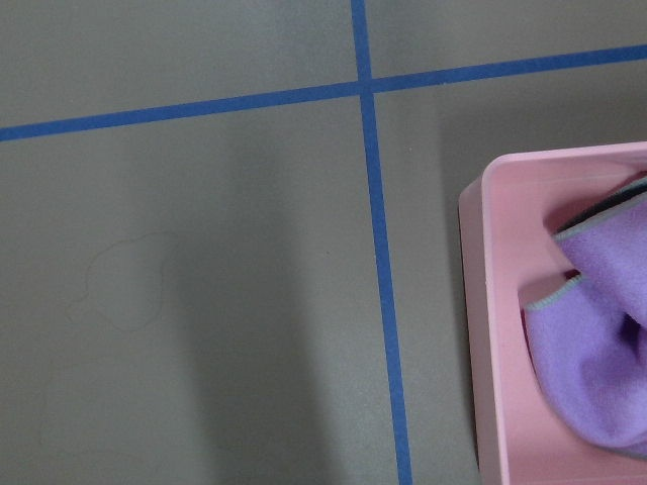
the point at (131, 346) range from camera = 36 cm
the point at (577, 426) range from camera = 32 cm
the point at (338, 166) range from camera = 35 cm
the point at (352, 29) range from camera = 34 cm
